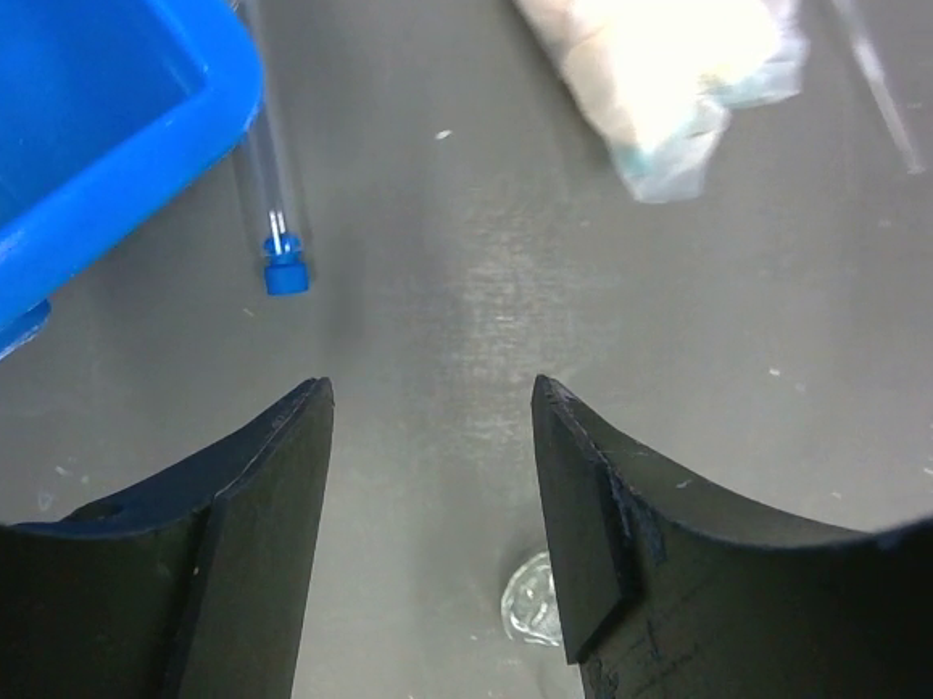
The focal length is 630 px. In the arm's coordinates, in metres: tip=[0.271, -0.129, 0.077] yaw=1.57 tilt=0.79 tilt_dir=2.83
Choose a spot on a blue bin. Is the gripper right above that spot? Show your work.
Blue bin: pixel (82, 74)
Where the gripper would land: (376, 349)
Gap right in the image ≈ -0.081 m
Gap up in the image ≈ 0.082 m
Image right, in the arm's axes = (cos(yaw), sin(yaw)) = (cos(1.57), sin(1.57)) = (0.001, 1.000)
Image up, in the arm's axes = (-sin(yaw), cos(yaw)) = (-1.000, 0.001)
Move = gap right × image right + gap up × image up = -0.081 × (0.001, 1.000) + 0.082 × (-1.000, 0.001) = (-0.082, -0.081) m
New position = tip + move = (0.271, -0.129) + (-0.082, -0.081) = (0.189, -0.210) m
Length of the move = √((-0.082)² + (-0.081)²) = 0.115 m
Lined up (within 0.02 m)? 0.115 ≥ 0.02, so no
